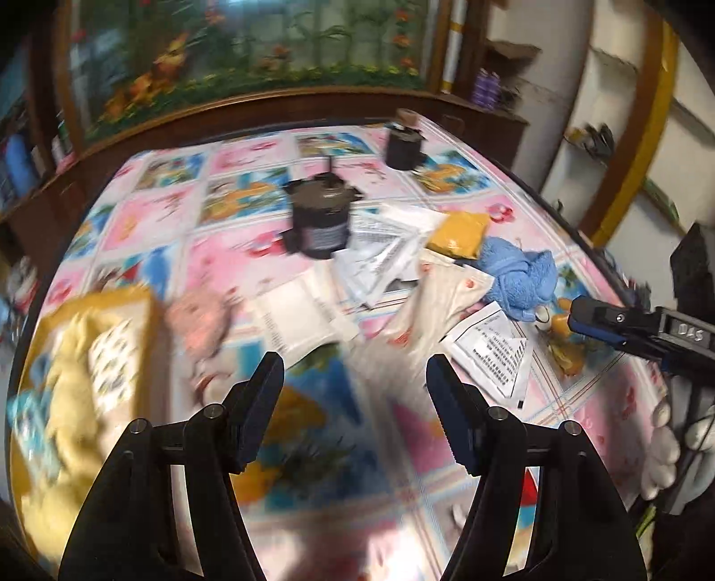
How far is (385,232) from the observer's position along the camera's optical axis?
222mm

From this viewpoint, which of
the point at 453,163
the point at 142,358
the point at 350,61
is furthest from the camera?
the point at 350,61

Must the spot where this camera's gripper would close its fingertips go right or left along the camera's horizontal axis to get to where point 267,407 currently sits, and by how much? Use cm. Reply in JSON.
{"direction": "left", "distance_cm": 3.1}

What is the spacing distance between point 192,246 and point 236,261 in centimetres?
6.5

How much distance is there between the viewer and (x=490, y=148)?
4.131 feet

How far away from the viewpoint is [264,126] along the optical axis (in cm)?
50.6

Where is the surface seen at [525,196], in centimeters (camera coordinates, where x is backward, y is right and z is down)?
(-34.9, 26.6, -14.9)

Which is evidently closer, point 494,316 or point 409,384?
point 409,384

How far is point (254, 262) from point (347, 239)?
0.298 ft

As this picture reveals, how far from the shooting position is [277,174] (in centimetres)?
36.5

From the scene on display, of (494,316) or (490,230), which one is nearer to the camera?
(494,316)

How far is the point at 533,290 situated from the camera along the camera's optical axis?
0.680 feet

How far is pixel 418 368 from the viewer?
0.168 metres

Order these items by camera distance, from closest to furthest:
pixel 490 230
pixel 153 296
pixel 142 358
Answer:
pixel 142 358 < pixel 153 296 < pixel 490 230

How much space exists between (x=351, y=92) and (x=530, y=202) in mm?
1041

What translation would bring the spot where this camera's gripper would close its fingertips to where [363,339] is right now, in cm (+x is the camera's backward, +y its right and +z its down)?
(-7.7, 0.8, 0.1)

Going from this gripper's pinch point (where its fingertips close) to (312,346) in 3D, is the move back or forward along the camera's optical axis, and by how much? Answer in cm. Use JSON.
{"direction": "forward", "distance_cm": 5.8}

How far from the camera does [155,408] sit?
13.7cm

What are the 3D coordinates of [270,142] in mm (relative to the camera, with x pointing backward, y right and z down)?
(-452, -160, -286)

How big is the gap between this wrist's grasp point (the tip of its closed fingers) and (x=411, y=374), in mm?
56

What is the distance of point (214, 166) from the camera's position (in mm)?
389

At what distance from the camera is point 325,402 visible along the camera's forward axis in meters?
0.174

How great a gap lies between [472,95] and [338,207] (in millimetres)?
1486

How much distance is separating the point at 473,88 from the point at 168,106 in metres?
1.506

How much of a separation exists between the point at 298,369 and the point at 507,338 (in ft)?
0.525

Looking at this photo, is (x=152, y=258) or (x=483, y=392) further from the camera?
(x=152, y=258)

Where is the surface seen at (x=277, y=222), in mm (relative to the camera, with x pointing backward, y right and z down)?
(-290, -85, -78)
